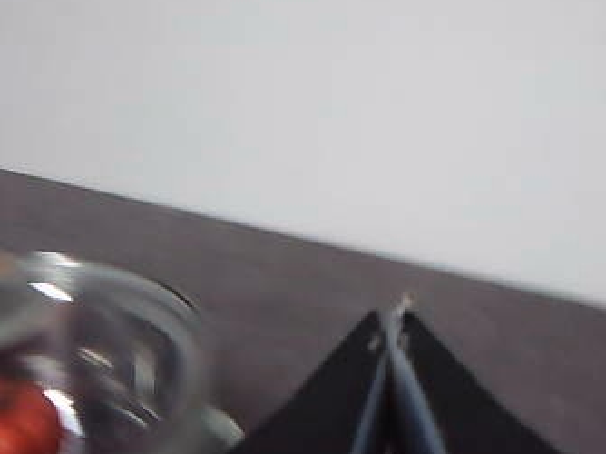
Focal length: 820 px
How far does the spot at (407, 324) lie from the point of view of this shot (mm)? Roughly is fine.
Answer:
Looking through the camera, the spot at (407, 324) is about 125 millimetres away.
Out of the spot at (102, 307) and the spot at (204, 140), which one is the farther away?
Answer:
Seen from the camera, of the spot at (102, 307) and the spot at (204, 140) the further one is the spot at (204, 140).
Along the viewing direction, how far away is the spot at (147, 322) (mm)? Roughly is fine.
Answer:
The spot at (147, 322) appears at a camera distance of 520 millimetres.
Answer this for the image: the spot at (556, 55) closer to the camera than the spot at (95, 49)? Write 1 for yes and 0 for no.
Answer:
1
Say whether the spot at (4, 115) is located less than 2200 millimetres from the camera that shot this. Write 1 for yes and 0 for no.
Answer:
1
